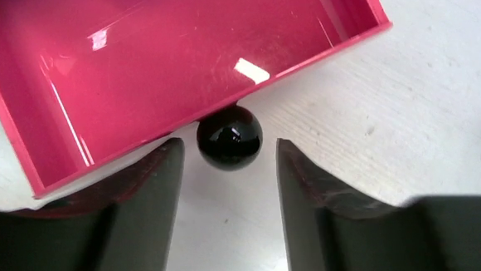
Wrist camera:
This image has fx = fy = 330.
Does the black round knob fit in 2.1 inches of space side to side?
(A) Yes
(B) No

(A) Yes

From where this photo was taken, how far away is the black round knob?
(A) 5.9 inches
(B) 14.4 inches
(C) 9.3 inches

(A) 5.9 inches

